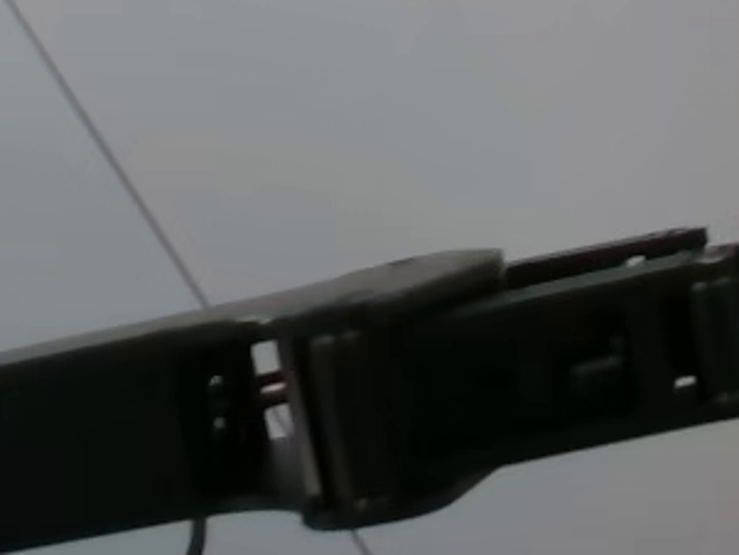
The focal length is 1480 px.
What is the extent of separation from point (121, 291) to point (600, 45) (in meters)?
0.283

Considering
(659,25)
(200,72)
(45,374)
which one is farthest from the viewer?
(200,72)

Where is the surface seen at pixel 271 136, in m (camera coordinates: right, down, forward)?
(-0.043, -0.063, 0.654)

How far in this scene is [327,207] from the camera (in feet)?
2.106

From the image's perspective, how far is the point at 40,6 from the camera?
0.727 m

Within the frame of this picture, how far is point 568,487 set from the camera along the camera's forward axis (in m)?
0.592

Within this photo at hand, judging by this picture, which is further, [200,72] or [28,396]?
[200,72]

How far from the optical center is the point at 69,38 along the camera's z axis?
28.30 inches

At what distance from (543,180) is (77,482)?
0.387 metres

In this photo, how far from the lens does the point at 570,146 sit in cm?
56.8

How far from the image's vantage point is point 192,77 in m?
0.677

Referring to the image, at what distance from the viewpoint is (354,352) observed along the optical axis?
0.194 metres

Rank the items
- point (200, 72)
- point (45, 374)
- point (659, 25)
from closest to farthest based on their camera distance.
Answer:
point (45, 374), point (659, 25), point (200, 72)

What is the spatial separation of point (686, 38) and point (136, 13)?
0.890ft

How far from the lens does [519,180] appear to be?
1.913 feet

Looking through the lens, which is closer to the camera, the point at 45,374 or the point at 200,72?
the point at 45,374

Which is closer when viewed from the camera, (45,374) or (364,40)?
(45,374)

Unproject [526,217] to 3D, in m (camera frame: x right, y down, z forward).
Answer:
(0.061, -0.023, 0.584)

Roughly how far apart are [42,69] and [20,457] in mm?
547

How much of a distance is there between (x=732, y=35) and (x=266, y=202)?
0.731 feet

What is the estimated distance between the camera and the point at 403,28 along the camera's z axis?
23.80 inches

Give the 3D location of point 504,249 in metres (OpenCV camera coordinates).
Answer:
(0.053, -0.011, 0.591)

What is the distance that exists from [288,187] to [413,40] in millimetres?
93
